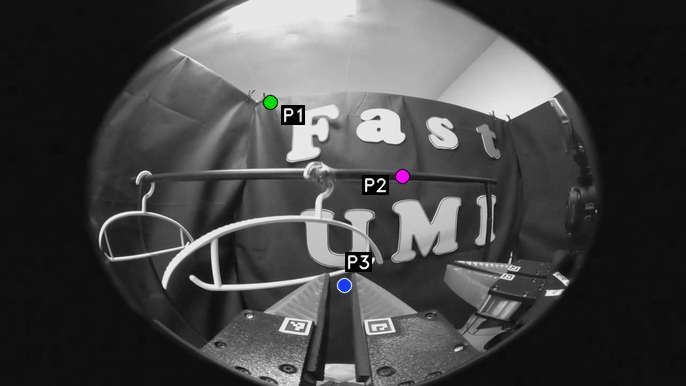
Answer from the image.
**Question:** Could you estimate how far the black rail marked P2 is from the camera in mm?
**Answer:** 267 mm

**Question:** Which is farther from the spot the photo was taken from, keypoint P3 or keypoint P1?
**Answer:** keypoint P1

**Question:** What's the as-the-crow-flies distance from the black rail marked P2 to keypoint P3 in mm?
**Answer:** 520 mm

